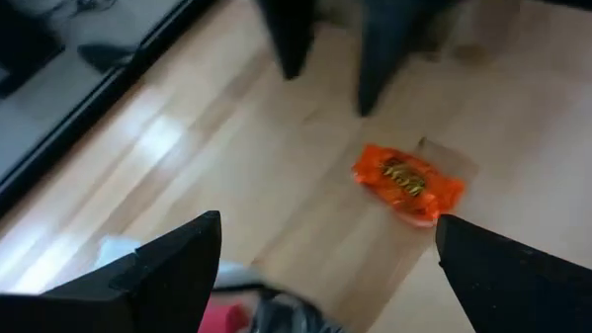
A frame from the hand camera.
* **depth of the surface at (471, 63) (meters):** 0.259
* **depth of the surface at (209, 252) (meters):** 0.094
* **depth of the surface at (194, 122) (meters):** 0.311
